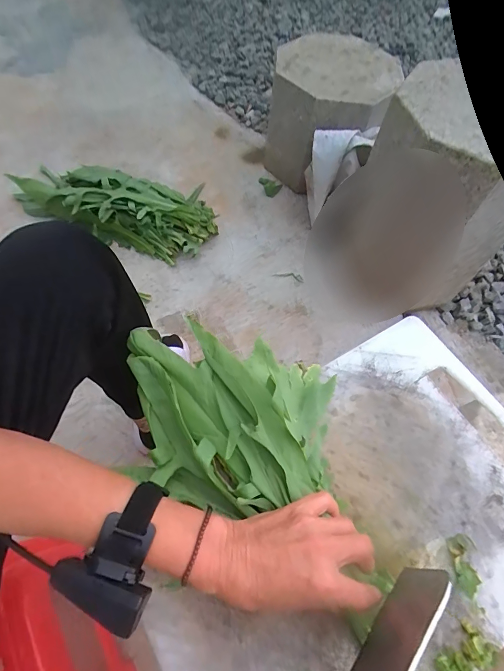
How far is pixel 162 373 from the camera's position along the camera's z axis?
372 millimetres

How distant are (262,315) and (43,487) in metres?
0.596

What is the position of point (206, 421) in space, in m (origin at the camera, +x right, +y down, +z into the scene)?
(-0.042, 0.080, 0.357)

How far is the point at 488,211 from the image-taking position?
0.577m

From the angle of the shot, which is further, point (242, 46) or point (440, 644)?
point (242, 46)

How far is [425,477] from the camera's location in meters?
0.366

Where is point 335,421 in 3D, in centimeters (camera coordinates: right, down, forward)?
(8.5, 8.8, 39.1)

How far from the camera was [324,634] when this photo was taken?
309mm

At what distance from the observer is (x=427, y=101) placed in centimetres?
57.2

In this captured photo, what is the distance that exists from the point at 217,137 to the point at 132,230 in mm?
420

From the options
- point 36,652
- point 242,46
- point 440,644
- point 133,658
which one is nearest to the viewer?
point 440,644

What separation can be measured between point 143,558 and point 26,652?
0.945ft

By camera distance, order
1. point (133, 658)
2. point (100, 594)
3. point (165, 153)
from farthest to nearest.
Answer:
1. point (165, 153)
2. point (133, 658)
3. point (100, 594)

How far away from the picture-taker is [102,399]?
2.353 ft

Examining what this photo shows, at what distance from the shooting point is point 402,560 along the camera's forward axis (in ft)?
1.095

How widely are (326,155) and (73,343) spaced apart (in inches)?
26.26

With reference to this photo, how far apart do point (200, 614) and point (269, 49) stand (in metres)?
1.575

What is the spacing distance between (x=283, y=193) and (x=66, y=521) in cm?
88.5

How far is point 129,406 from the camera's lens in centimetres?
52.6

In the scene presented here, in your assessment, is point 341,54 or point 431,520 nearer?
point 431,520

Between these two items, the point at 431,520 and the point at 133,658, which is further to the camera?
the point at 133,658

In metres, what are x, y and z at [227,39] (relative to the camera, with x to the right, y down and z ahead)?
(-0.084, -0.996, 1.282)

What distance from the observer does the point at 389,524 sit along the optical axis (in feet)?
1.141
